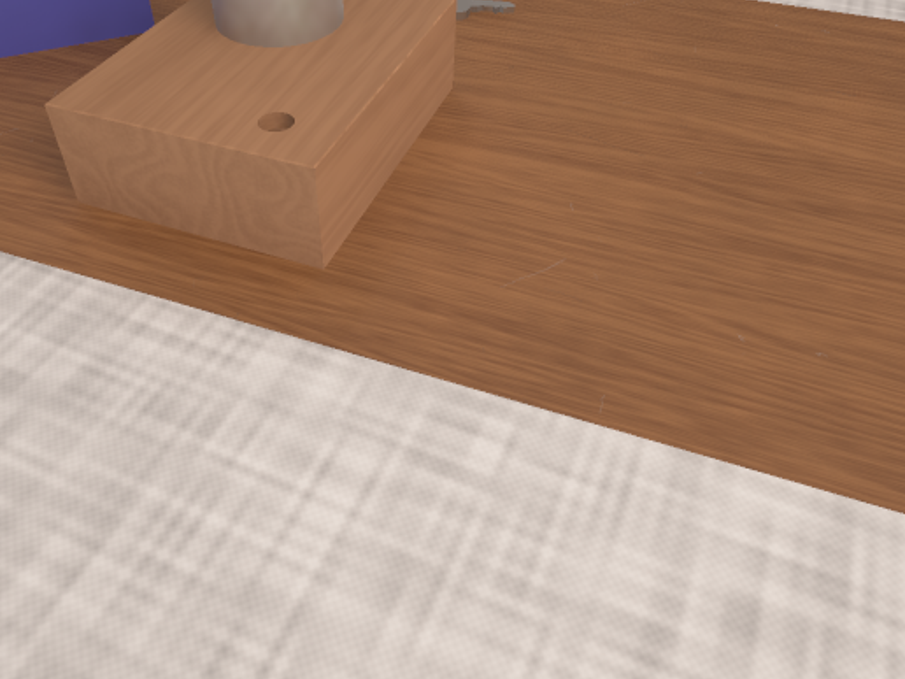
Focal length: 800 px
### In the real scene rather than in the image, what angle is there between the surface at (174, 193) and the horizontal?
90 degrees.

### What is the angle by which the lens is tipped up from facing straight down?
44 degrees.

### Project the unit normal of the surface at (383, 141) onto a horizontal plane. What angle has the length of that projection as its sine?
90 degrees.

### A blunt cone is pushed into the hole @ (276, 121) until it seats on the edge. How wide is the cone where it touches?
11mm.

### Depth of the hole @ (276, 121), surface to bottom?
5mm.

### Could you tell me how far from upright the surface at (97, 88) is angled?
90 degrees.

